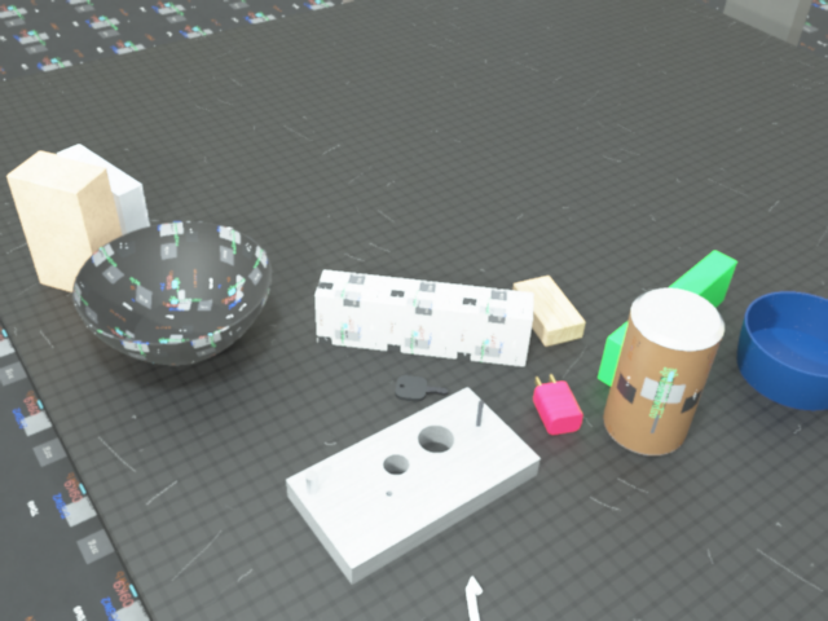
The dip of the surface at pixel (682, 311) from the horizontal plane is 0 deg.
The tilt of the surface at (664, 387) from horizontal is 90 deg.
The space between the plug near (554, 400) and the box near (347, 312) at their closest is 2.6 centimetres.
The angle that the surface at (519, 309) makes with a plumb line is 89 deg.
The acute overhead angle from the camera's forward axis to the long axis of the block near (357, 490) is 53 deg.
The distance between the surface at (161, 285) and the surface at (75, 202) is 10.8 centimetres.
